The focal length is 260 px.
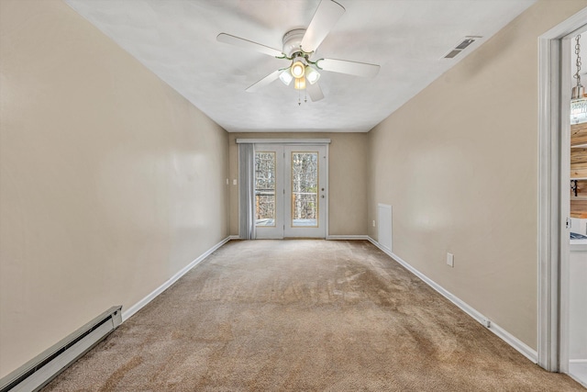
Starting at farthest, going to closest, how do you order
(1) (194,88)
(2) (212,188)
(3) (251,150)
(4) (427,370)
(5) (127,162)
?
(3) (251,150) > (2) (212,188) > (1) (194,88) > (5) (127,162) > (4) (427,370)

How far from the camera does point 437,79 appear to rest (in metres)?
2.81

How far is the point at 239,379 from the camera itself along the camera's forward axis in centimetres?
153

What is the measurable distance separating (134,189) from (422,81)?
3207 millimetres

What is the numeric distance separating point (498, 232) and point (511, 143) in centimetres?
67

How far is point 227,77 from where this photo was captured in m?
2.75

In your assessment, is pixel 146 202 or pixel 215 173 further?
pixel 215 173

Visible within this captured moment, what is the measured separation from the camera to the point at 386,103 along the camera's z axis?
364cm

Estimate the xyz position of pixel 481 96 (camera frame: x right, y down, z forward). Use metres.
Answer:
(1.56, -0.82, 2.15)

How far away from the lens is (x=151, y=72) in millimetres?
2637

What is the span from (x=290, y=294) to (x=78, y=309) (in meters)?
1.77

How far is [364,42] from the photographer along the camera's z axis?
6.97ft

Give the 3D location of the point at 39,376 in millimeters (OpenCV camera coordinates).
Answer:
(-1408, 1003, 1434)

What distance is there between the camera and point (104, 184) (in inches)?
79.2

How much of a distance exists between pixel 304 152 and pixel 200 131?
2323 mm

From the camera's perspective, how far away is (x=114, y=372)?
1591 mm

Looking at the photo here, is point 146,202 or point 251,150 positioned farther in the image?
point 251,150

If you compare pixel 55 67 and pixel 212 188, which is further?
pixel 212 188

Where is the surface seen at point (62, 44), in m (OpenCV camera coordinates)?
(-1.49, -0.98, 1.67)

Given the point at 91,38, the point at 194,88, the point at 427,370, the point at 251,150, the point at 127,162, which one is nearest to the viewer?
the point at 427,370

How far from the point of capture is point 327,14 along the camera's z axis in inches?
57.9

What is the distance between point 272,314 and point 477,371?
151cm

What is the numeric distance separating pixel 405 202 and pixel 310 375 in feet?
9.20
